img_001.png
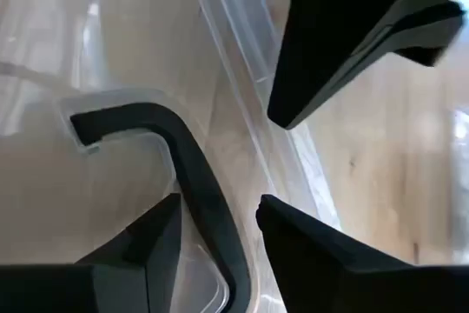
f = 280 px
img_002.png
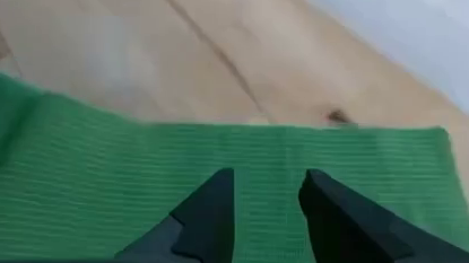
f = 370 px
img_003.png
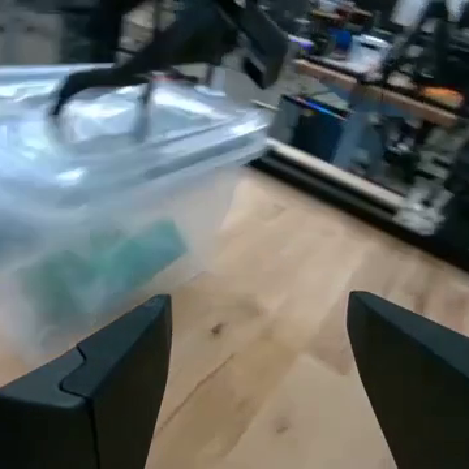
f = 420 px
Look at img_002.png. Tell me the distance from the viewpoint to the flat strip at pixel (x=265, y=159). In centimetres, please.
Roughly 16.0 centimeters
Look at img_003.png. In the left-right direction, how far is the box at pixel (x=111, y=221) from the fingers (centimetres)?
7.3 centimeters to the left
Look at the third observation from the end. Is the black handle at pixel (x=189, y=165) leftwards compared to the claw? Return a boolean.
True
